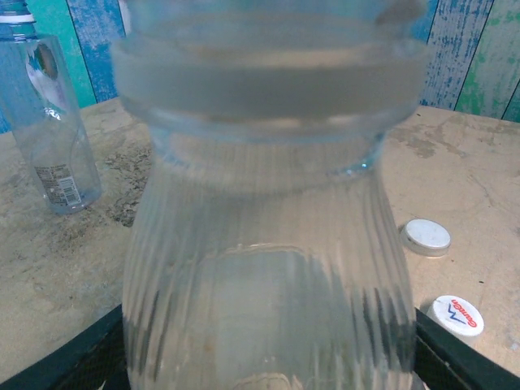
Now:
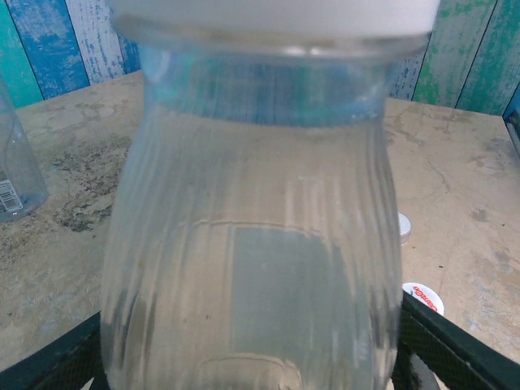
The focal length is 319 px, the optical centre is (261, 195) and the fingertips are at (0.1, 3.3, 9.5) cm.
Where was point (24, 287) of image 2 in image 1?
[82, 274]
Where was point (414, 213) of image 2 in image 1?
[454, 226]
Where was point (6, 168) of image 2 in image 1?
[70, 166]
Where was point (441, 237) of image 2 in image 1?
[482, 252]
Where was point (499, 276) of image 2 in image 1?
out of view
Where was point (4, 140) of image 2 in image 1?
[70, 140]
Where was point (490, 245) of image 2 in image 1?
out of view
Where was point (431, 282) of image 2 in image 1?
[470, 296]
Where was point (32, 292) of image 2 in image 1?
[89, 279]
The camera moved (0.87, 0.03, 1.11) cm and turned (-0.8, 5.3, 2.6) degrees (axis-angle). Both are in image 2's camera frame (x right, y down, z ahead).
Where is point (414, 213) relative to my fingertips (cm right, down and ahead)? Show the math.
Match in image 1: (454, 226)
Lens distortion: small
With the camera's turn undone = (454, 226) rotated by (0.8, -5.3, -2.6) degrees = (417, 212)
Disparity in x = 417 − 414 = 3 px, too small to triangulate
Depth ≈ 31.0 cm
Right of the camera = (x − centre x) × depth / focal length = (414 − 261) × 31.0 / 319 = 14.9 cm
Down from the camera = (y − centre y) × depth / focal length = (213 − 195) × 31.0 / 319 = 1.7 cm
Offset = (right, down, depth) − fingertips = (14.9, 1.7, 31.0) − (0.1, 3.3, 9.5) = (14.8, -1.6, 21.5) cm
Would the fingertips close on that exact spot? no
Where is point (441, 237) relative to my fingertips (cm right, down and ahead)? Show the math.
Match in image 1: (482, 252)
Lens distortion: small
With the camera's turn undone = (482, 252) rotated by (0.8, -5.3, -2.6) degrees = (443, 235)
Disparity in x = 443 − 441 = 2 px, too small to triangulate
Depth ≈ 28.1 cm
Right of the camera ≈ 16.1 cm
Down from the camera ≈ 3.8 cm
Offset = (right, down, depth) − fingertips = (16.1, 3.8, 28.1) − (0.1, 3.3, 9.5) = (16.0, 0.5, 18.6) cm
Would the fingertips close on that exact spot? no
